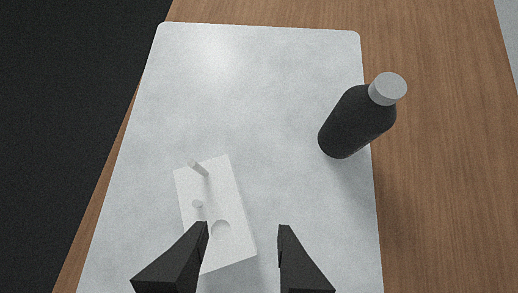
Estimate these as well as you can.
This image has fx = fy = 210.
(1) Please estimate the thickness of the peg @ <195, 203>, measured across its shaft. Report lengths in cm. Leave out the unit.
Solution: 1.0
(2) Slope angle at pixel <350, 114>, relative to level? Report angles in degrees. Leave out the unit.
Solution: 57
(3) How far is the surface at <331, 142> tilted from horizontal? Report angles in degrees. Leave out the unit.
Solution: 90
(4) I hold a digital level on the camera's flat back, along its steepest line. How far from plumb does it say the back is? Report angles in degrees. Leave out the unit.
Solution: 71
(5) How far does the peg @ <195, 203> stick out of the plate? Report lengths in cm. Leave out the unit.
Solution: 1.7
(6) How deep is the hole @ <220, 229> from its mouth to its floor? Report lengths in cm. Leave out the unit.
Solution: 0.5
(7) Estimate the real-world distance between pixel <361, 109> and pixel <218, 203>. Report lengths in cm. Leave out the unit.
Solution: 20.1
